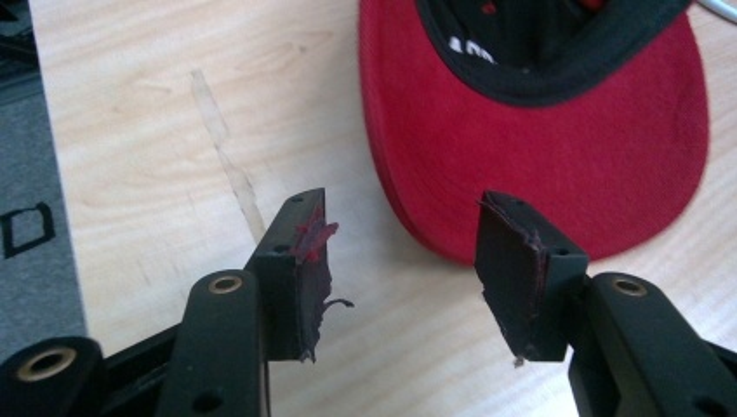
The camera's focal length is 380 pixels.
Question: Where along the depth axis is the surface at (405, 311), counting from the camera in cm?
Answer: 15.8 centimeters

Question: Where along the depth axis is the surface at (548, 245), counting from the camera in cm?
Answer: 7.7 centimeters

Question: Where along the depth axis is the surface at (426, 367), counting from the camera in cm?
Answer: 14.9 centimeters

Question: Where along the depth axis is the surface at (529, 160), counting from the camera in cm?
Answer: 17.7 centimeters

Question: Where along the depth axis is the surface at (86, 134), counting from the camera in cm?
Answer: 19.8 centimeters

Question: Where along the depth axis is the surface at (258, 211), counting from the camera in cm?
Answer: 17.9 centimeters

